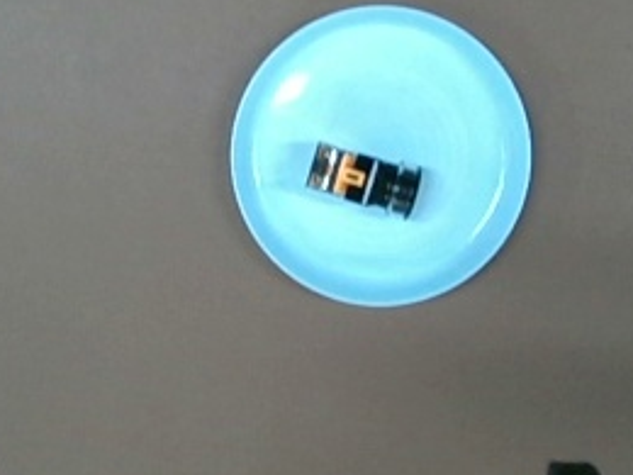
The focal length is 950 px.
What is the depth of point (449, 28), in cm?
58.4
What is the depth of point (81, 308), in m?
0.615
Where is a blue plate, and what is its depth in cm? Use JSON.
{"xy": [385, 84], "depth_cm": 59.9}
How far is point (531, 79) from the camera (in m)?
0.600
